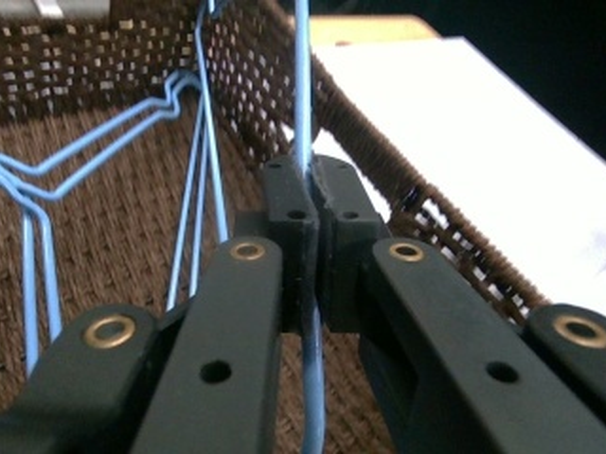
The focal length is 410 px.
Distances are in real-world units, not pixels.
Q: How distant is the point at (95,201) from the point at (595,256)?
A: 502 millimetres
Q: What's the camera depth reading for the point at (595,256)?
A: 467 millimetres
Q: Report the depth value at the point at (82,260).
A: 241 millimetres
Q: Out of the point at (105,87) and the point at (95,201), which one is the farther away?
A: The point at (105,87)
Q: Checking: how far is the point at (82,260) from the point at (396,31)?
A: 637 millimetres
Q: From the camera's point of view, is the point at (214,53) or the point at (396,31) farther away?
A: The point at (396,31)
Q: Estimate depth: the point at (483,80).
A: 647 millimetres
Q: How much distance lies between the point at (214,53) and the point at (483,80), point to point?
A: 468 millimetres
